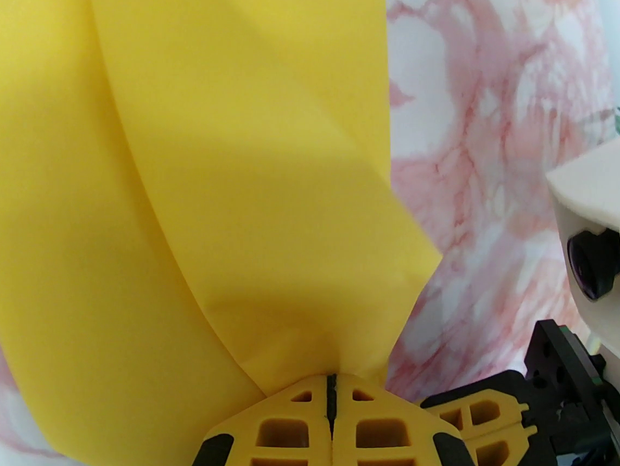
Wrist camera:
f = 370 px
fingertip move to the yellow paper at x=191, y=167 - left by 21 mm / up by 60 mm / forward by 2 mm
